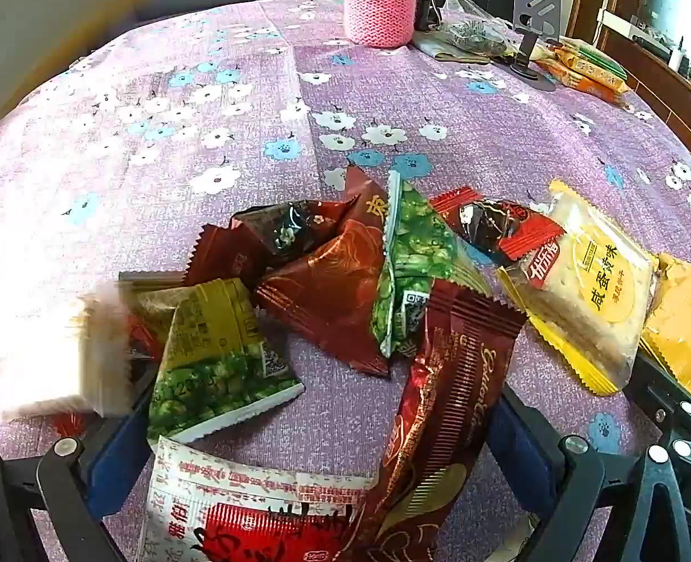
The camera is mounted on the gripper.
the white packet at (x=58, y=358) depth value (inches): 3.1
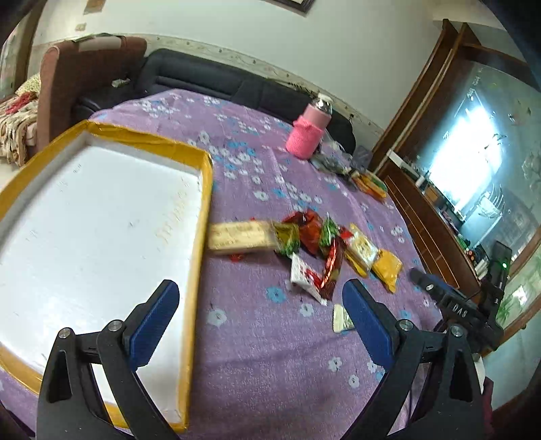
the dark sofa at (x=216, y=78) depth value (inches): 47.5
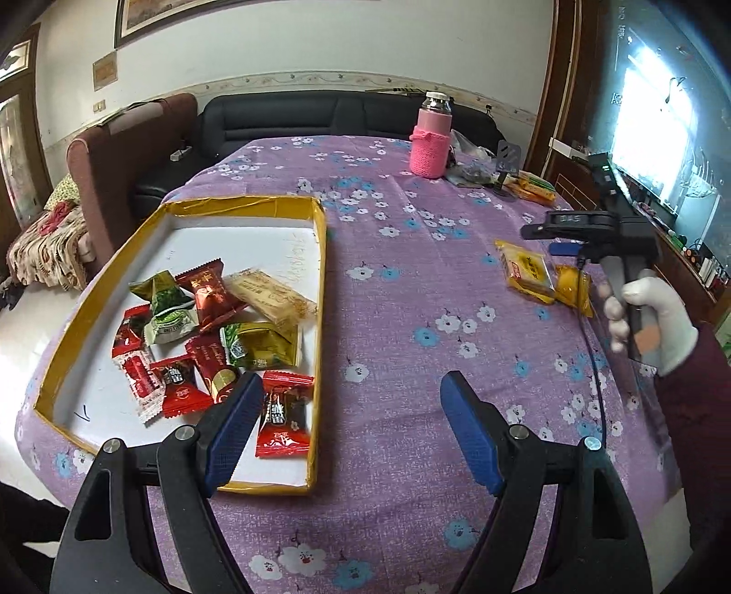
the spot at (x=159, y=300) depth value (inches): 8.1
